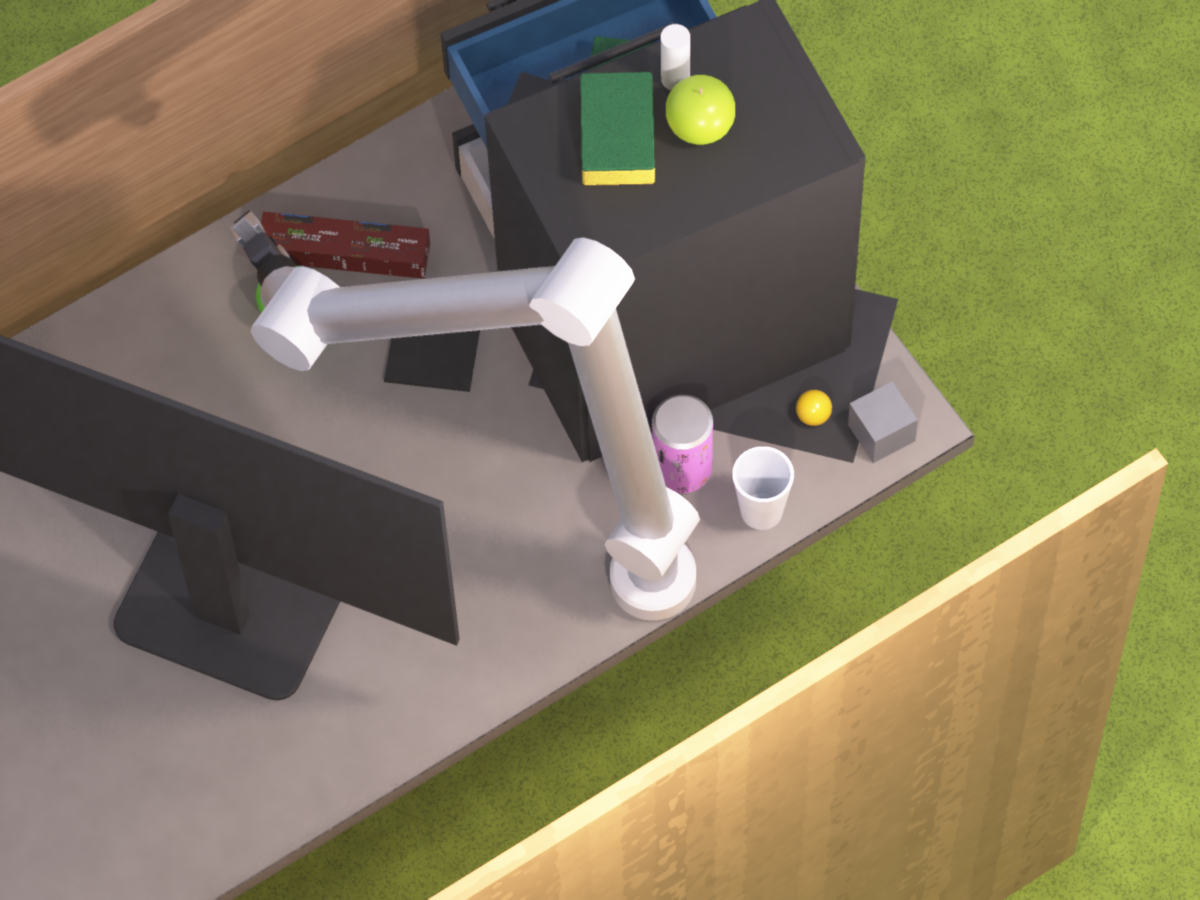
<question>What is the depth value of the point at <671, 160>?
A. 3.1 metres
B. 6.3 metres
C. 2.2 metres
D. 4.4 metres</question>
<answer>D. 4.4 metres</answer>
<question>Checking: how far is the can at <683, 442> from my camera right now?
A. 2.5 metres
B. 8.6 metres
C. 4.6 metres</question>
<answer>C. 4.6 metres</answer>
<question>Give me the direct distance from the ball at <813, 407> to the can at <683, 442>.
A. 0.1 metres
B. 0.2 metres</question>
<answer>B. 0.2 metres</answer>
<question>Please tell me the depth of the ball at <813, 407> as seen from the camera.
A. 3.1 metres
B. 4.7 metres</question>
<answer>B. 4.7 metres</answer>
